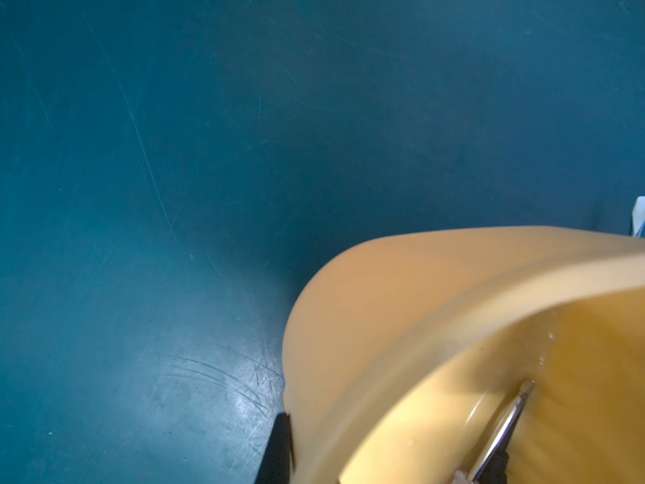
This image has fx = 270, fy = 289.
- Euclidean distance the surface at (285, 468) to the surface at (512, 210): 7.2 inches
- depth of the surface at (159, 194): 5.6 inches
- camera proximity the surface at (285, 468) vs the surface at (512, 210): the surface at (285, 468)
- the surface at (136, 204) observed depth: 5.5 inches
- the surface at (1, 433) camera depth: 5.5 inches
